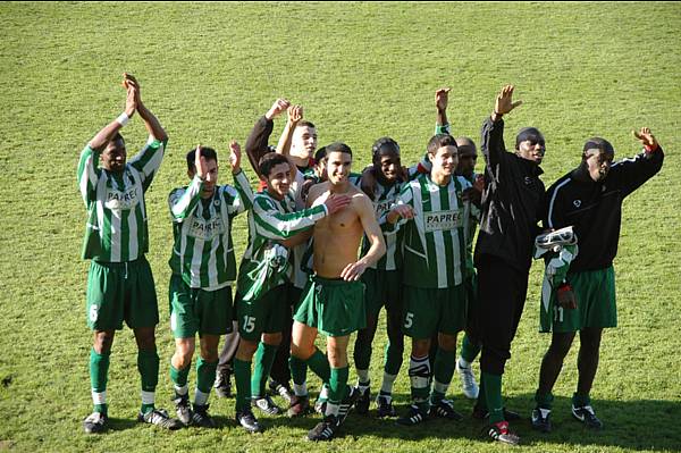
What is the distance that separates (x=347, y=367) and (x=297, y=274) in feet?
2.56

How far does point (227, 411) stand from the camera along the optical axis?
13109 mm

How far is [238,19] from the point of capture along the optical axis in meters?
30.6

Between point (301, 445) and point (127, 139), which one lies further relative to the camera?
point (127, 139)

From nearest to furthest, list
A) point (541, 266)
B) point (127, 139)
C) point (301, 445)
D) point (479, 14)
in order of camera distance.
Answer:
point (301, 445) → point (541, 266) → point (127, 139) → point (479, 14)

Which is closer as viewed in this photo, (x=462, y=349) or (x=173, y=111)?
(x=462, y=349)

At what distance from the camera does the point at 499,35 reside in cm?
3030

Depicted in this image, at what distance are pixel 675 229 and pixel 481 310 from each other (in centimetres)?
770

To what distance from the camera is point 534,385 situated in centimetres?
1412

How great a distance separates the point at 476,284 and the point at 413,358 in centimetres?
63

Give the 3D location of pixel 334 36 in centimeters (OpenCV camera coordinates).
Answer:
(-9, -288, 2987)

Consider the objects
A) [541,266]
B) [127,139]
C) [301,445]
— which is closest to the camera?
[301,445]

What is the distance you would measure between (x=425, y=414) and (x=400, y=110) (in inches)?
503

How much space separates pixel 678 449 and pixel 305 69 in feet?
52.6

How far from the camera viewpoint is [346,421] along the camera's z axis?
42.5 feet

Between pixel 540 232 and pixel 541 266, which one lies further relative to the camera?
pixel 541 266

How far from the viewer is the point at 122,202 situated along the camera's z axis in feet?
40.2

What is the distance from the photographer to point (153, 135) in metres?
12.8

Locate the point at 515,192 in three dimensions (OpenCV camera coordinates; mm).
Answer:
(1098, -213, 12289)

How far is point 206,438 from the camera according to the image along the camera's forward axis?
12281mm

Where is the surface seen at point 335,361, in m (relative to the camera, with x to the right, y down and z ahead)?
(-0.03, 0.84, 12.25)

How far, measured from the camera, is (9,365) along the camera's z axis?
1416 centimetres

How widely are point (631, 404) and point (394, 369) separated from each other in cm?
171
